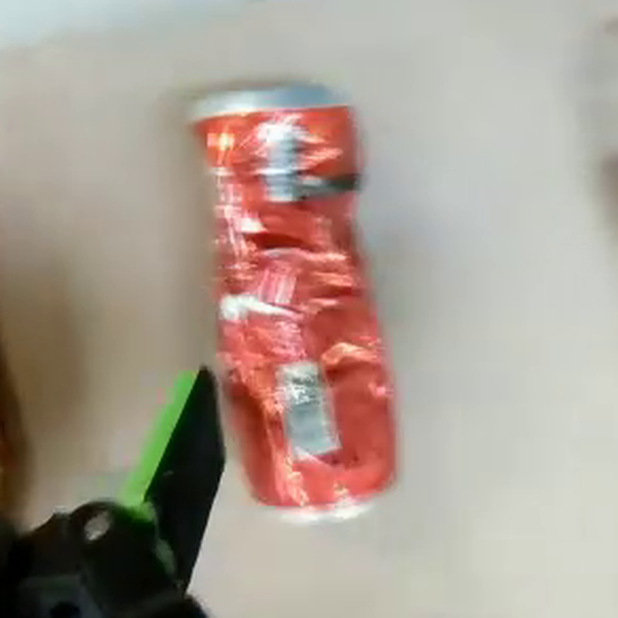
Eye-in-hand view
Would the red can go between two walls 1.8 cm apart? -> No.
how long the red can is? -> 12.7 cm.
